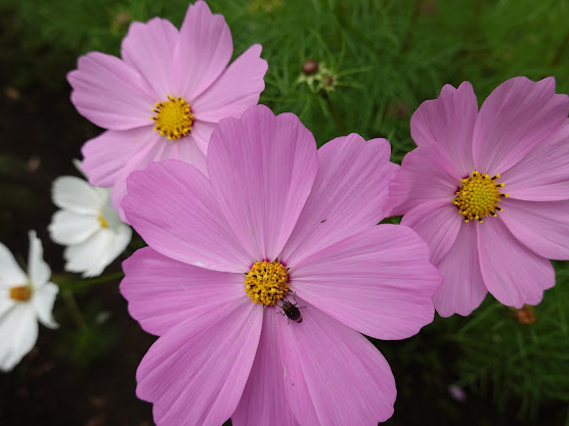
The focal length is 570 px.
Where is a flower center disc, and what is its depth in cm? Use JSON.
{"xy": [479, 196], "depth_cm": 15.6}
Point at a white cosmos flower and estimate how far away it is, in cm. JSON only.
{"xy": [86, 226], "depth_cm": 22.5}
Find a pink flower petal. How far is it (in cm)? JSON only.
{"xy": [263, 176], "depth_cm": 14.2}
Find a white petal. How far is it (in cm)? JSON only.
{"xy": [12, 337], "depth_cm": 24.0}
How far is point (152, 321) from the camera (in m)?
0.141
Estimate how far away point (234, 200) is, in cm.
14.3
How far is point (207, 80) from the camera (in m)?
0.165
